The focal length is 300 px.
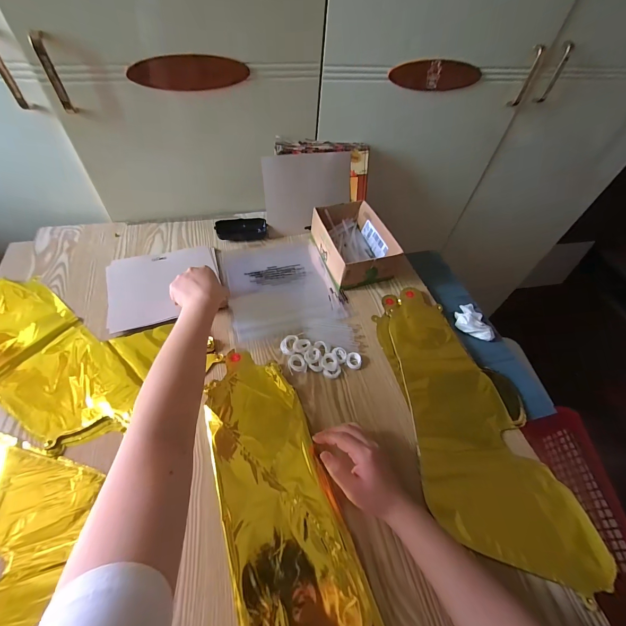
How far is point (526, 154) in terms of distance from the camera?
1.046 meters

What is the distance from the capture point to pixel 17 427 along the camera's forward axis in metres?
0.409

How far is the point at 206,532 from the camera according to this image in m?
0.359

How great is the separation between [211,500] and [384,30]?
42.21 inches

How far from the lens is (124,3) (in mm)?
519

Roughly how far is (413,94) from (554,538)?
0.914 metres

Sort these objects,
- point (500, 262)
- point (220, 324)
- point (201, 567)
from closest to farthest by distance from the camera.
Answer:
point (201, 567) → point (220, 324) → point (500, 262)

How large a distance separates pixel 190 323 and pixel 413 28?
89.2 centimetres

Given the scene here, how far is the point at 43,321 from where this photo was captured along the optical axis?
1.680ft

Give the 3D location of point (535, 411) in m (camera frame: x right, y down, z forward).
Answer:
(0.363, 0.161, 0.504)

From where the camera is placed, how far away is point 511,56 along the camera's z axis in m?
0.673

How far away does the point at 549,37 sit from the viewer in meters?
0.613

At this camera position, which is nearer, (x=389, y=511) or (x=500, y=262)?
(x=389, y=511)

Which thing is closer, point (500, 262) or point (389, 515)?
point (389, 515)

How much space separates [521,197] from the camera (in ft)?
3.600

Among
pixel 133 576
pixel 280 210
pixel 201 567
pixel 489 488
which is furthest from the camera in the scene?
pixel 280 210

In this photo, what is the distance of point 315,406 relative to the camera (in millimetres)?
460

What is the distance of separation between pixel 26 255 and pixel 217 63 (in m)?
0.518

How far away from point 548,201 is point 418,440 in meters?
1.056

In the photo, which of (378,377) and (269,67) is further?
(269,67)

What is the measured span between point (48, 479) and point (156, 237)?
46.7 centimetres

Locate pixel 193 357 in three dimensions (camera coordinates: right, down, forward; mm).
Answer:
(-138, 51, 347)

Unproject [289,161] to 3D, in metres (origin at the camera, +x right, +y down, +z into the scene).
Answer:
(-0.049, -0.319, 0.633)
